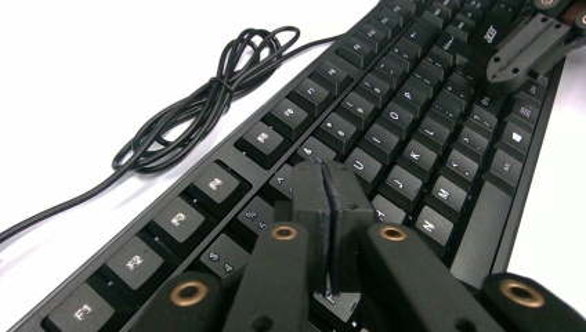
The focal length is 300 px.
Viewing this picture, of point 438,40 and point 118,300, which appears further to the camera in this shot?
point 438,40

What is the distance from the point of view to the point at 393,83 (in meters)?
0.165

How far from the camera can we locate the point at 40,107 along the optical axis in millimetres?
149

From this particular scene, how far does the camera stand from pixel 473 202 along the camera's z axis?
5.34 inches

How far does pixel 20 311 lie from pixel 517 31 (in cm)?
26.3

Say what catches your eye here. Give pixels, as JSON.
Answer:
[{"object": "loose cable", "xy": [208, 97]}]

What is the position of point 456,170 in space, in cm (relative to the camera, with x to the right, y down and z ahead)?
(7.7, 0.2, 14.1)

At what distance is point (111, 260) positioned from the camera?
98mm

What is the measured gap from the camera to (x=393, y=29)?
0.618 feet

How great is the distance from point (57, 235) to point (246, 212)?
7.9cm

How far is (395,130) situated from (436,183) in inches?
1.24

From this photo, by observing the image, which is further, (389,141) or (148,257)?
(389,141)

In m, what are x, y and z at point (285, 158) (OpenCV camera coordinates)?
(-0.003, -0.003, 0.132)

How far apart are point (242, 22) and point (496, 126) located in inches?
6.77

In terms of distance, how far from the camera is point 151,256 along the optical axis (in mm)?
101

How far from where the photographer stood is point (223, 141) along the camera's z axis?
5.17 inches

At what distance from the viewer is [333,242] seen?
0.078 meters

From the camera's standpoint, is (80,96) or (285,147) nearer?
(285,147)
